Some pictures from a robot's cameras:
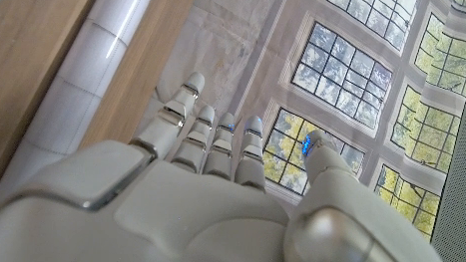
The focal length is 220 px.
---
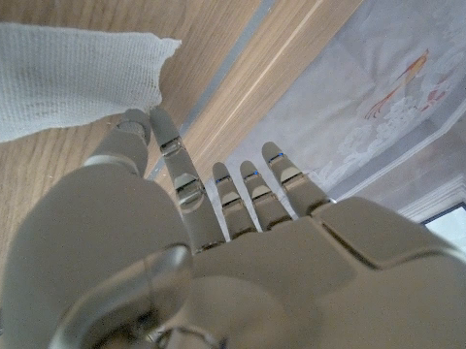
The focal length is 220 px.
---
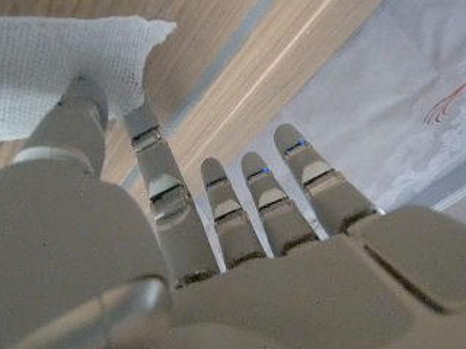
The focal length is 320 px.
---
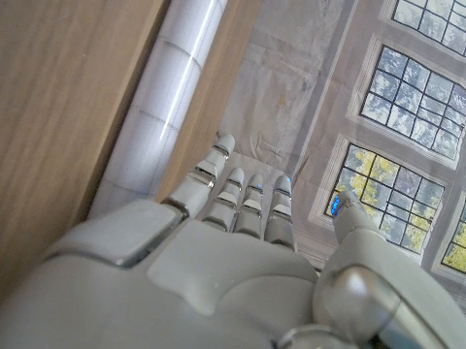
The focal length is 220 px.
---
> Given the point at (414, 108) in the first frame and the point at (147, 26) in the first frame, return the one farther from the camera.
the point at (414, 108) in the first frame
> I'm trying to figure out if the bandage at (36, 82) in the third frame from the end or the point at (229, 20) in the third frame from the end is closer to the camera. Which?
the bandage at (36, 82) in the third frame from the end
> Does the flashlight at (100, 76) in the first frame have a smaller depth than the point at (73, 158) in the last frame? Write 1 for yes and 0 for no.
0
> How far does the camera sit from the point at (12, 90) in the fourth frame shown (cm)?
9.9 centimeters
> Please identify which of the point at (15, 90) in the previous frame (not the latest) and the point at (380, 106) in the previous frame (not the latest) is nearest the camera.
the point at (15, 90) in the previous frame (not the latest)
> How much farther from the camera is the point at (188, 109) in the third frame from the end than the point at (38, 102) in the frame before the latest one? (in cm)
8.6 centimeters
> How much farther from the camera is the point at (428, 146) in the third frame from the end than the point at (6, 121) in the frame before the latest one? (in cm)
24.7 centimeters
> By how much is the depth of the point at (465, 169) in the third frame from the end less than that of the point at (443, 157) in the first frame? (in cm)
31.9 centimeters
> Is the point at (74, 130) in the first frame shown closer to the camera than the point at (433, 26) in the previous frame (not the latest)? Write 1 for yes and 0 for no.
1
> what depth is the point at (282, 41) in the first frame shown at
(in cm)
55.0 centimeters
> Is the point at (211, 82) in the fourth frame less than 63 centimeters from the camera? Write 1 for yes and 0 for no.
1
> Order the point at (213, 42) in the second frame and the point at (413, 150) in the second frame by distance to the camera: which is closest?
the point at (213, 42) in the second frame
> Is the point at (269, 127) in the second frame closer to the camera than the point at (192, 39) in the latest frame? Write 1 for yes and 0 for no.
0
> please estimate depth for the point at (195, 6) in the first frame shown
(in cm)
52.7 centimeters
